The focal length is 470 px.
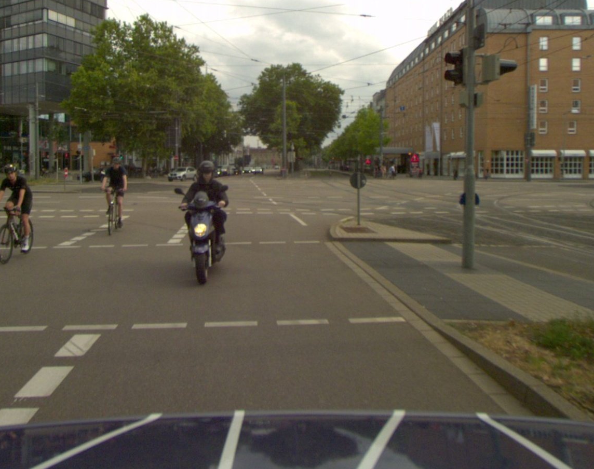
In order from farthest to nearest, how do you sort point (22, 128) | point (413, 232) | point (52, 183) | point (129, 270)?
point (22, 128)
point (52, 183)
point (413, 232)
point (129, 270)

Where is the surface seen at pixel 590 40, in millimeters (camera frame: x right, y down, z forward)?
(37891, -25725, 64527)

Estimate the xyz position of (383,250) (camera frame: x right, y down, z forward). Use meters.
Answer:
(1.56, 0.27, 9.32)

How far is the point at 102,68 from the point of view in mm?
50376

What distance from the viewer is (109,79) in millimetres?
57078

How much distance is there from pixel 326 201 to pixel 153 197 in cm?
906

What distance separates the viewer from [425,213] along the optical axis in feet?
57.5

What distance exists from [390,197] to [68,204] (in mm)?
15630

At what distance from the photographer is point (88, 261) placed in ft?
28.0

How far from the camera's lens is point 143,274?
750 cm

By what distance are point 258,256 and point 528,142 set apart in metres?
62.3

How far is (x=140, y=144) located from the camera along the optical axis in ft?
204

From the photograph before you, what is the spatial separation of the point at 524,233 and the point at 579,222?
3.73 meters

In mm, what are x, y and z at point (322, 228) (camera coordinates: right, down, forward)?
(550, -200, 12599)

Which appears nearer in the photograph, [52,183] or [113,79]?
[52,183]

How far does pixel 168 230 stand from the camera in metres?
12.4

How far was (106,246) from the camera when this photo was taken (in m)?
10.1

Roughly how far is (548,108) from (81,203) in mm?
63802

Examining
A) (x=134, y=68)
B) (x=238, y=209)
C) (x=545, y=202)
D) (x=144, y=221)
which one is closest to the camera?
(x=144, y=221)

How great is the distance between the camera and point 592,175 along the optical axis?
2654 inches

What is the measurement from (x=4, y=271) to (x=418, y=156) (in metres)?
76.8

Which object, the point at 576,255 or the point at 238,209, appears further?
the point at 238,209

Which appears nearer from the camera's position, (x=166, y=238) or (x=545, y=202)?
(x=166, y=238)
